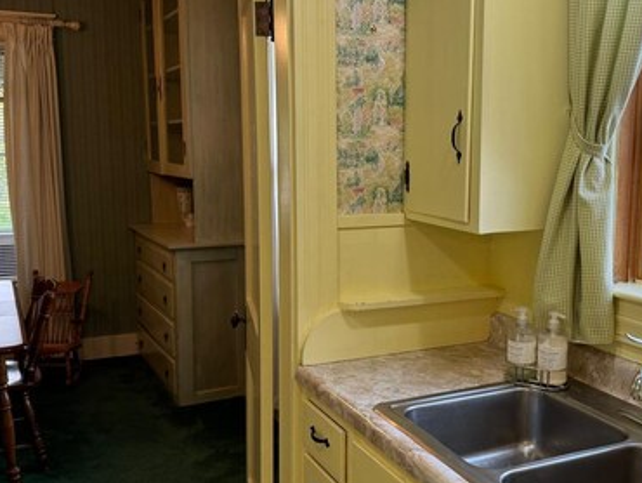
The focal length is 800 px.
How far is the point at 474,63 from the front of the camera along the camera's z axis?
74.4 inches

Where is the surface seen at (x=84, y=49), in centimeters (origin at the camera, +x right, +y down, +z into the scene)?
(-151, -124, 537)

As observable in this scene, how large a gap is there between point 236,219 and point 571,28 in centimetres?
292

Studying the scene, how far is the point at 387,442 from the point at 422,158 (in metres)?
0.82

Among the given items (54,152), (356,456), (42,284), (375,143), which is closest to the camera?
(356,456)

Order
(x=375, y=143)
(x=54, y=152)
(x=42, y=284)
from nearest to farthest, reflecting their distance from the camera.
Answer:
1. (x=375, y=143)
2. (x=42, y=284)
3. (x=54, y=152)

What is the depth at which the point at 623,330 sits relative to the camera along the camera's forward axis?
1.86 metres

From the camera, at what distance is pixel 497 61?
6.13 feet

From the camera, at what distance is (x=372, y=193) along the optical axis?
88.2 inches

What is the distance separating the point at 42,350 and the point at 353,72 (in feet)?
10.4

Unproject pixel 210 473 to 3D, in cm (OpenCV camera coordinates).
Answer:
(-50, 106, 373)

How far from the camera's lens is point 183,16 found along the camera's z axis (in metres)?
4.43

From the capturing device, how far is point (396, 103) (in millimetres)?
2229

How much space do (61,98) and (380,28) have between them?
3.66 metres

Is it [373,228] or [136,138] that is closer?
[373,228]

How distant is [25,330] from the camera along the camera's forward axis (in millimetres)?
4105

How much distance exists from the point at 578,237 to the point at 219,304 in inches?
115

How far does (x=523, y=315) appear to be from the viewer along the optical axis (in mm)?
1969

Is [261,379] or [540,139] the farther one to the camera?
[261,379]

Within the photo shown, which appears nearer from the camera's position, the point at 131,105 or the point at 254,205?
the point at 254,205

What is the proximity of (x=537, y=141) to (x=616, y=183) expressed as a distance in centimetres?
22

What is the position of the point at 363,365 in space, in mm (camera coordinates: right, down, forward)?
(118, 339, 2180)

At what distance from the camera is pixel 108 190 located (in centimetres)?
552
